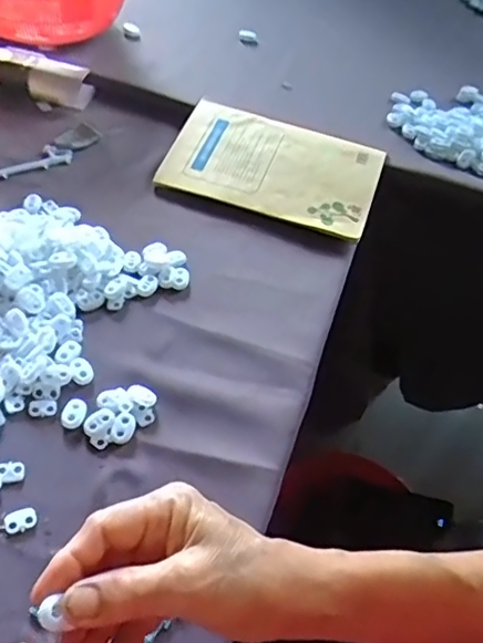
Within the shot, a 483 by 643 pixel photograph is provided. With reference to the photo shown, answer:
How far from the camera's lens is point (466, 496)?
111.4 centimetres

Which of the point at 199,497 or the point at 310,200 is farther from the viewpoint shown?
the point at 310,200

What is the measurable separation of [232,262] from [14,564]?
0.306m

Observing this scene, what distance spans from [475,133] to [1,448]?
0.594m

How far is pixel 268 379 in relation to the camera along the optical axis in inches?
19.18

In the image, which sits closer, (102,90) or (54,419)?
(54,419)

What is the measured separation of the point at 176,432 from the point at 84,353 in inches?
3.80

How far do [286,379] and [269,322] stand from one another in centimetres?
5.7

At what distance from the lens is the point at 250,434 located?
45.2 cm

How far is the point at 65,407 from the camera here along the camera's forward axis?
1.453ft

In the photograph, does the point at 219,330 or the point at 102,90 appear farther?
the point at 102,90

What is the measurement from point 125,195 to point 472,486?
2.718ft

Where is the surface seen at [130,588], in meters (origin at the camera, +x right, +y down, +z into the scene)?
(-0.048, 0.116, 0.271)

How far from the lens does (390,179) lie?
0.672 m

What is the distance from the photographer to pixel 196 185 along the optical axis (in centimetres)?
62.1

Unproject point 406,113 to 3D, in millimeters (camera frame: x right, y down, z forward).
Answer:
(191, -242, 728)

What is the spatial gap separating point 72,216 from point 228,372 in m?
0.212

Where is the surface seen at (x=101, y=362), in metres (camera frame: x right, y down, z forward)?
(-0.107, 0.031, 0.473)

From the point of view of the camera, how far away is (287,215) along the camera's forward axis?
0.600 metres

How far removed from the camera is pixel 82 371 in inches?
18.26

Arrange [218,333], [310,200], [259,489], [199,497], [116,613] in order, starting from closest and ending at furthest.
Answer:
[116,613] < [199,497] < [259,489] < [218,333] < [310,200]

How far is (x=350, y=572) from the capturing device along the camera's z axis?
30.1cm

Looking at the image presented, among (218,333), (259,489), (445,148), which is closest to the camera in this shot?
(259,489)
